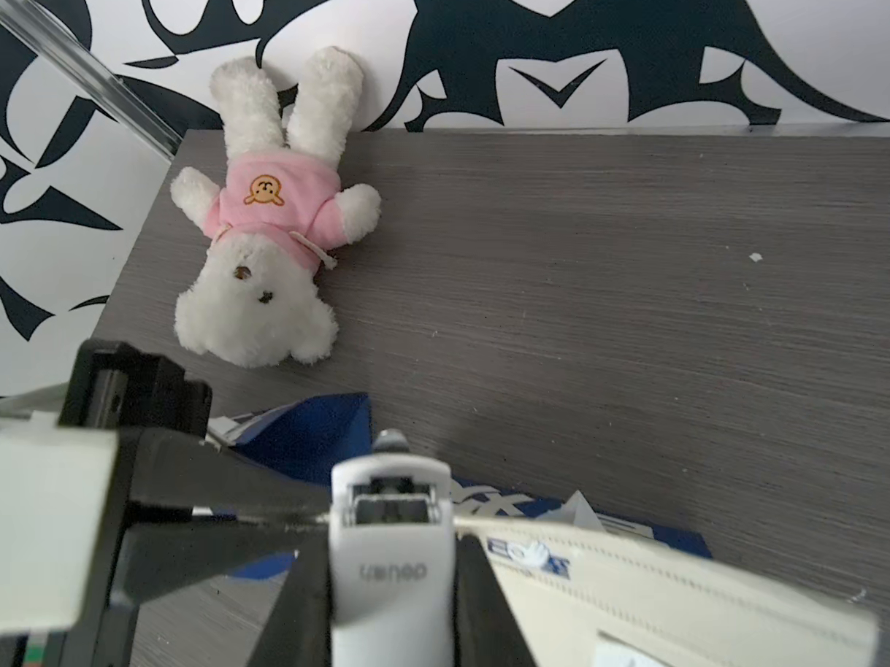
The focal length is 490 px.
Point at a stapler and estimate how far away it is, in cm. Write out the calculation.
Pixel: (390, 542)
Opposite edges: (330, 572), (455, 572)
Span in pixels = 455 - 330 = 125 px
Actual span ≈ 2.0 cm
Distance from the camera = focal length · actual span / span in pixels = 490 · 2.0 / 125 = 7.8 cm
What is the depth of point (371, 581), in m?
0.08
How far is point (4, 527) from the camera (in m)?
0.08
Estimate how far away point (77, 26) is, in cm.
59.9
